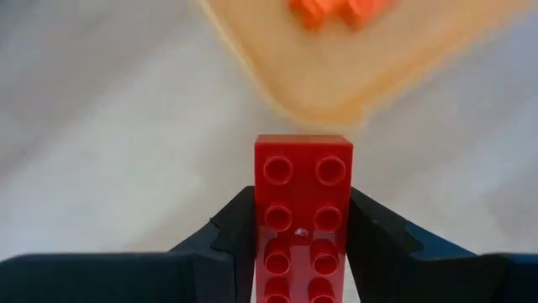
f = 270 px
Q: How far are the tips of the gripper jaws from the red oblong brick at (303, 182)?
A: 26 mm
